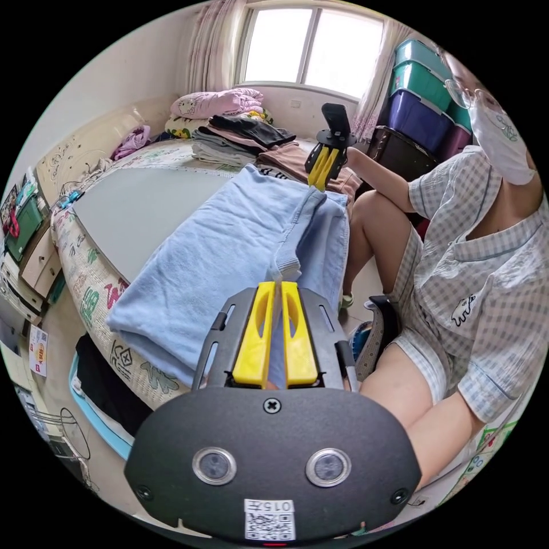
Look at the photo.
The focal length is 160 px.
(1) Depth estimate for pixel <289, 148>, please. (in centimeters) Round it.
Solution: 57 centimeters
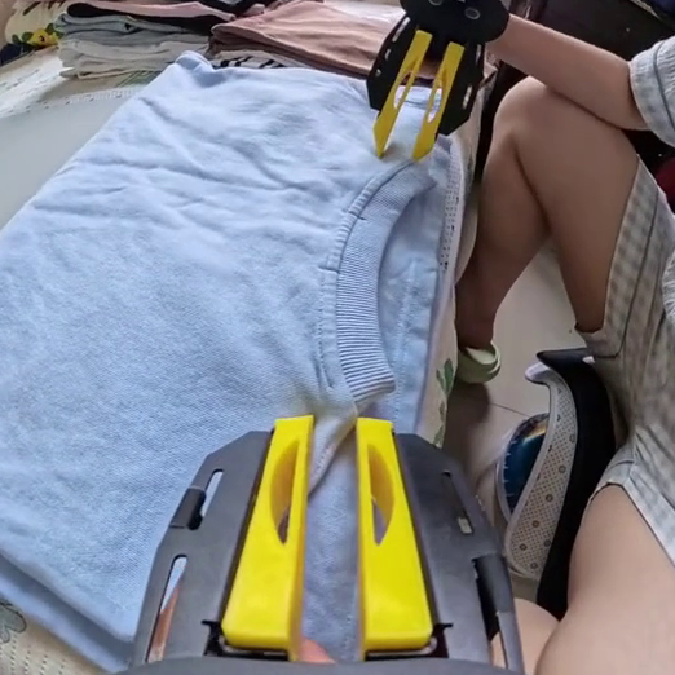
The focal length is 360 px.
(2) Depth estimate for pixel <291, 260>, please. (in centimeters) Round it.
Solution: 22 centimeters
